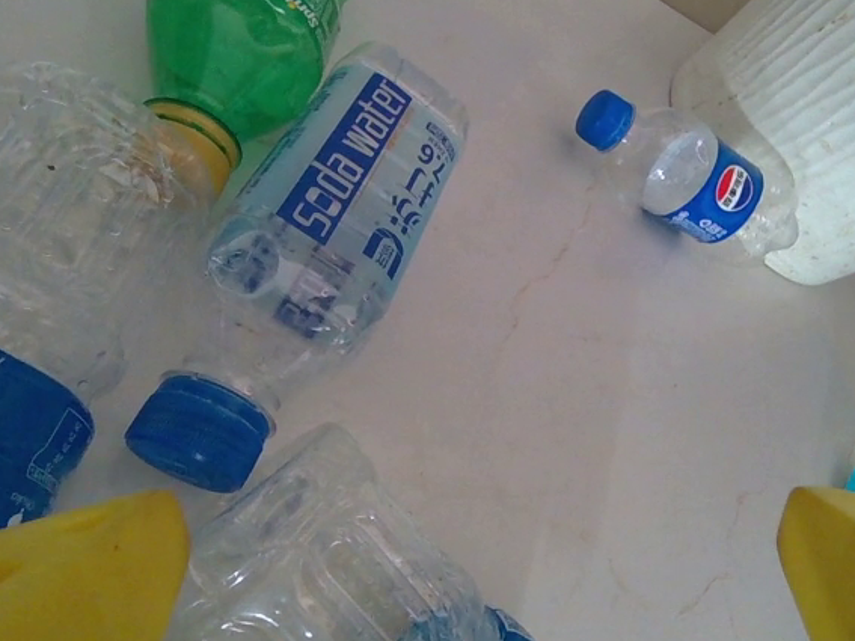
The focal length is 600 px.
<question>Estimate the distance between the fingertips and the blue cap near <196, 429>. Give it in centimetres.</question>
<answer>8.5 centimetres</answer>
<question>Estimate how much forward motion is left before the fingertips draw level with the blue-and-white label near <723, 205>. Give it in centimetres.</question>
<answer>26.5 centimetres</answer>
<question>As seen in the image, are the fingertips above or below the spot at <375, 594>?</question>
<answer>above</answer>
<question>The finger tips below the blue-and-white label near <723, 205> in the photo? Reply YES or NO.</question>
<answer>YES</answer>
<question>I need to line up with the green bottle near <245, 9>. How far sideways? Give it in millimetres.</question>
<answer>left 74 millimetres</answer>
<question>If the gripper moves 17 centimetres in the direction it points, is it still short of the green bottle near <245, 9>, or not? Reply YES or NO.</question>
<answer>NO</answer>
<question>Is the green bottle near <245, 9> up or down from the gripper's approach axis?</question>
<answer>up</answer>
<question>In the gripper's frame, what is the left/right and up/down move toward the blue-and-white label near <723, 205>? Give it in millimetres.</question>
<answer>right 143 millimetres and down 28 millimetres</answer>
